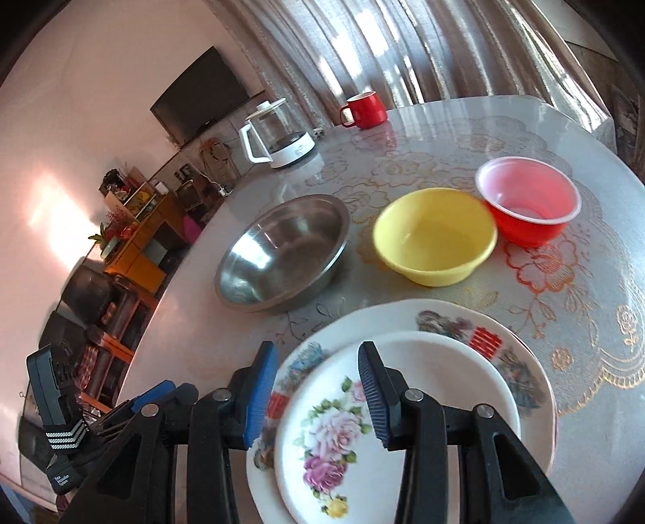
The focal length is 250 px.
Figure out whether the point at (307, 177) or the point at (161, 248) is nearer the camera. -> point at (307, 177)
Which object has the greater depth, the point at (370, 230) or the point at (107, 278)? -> point at (107, 278)
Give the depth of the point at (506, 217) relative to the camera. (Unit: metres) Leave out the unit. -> 0.163
